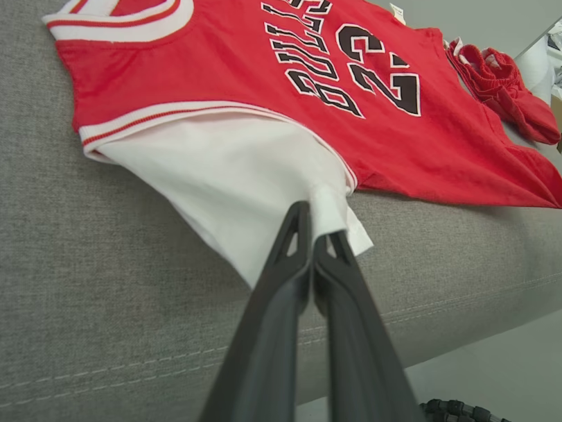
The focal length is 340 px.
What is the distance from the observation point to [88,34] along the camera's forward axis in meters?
0.171

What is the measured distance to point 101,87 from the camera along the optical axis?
16.7 centimetres

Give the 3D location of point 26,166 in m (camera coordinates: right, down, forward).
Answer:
(-0.104, -0.018, 0.142)

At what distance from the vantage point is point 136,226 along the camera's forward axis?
0.155 meters

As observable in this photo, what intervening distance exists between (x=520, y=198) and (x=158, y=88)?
0.983 ft

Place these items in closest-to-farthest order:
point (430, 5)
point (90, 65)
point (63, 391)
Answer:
point (63, 391) → point (90, 65) → point (430, 5)

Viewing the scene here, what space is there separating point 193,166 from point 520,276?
0.308 metres

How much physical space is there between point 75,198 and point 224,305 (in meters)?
0.079

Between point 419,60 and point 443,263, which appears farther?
point 419,60

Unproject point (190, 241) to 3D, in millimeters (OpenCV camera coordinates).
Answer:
(-42, 15, 165)

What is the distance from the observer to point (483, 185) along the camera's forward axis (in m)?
0.286

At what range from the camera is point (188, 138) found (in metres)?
0.154

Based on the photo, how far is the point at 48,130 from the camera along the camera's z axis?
15.2 cm

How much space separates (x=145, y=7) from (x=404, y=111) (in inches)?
8.36

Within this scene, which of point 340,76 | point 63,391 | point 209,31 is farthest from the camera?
point 340,76

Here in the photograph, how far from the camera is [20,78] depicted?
15.4cm

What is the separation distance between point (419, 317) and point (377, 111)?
159mm

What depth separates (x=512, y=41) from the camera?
1033 millimetres

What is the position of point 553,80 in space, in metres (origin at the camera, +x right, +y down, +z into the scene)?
(1.005, -0.482, 1.178)

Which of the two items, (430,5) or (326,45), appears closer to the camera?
(326,45)

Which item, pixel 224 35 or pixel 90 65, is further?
pixel 224 35

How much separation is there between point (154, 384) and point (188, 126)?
0.110m

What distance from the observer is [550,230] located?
354mm
